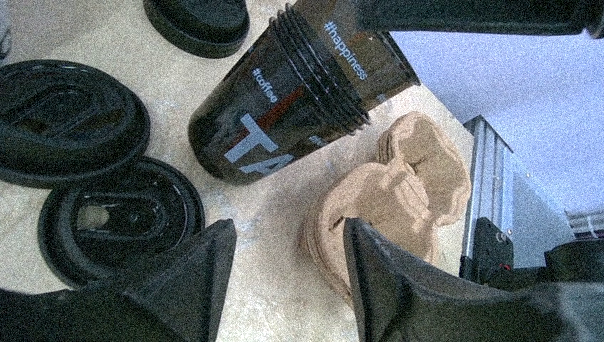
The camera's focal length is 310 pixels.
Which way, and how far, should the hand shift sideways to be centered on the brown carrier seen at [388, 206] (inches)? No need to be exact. right by 3
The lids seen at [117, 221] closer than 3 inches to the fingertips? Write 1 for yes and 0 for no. 0
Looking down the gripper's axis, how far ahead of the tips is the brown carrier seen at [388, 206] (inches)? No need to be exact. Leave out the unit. 3
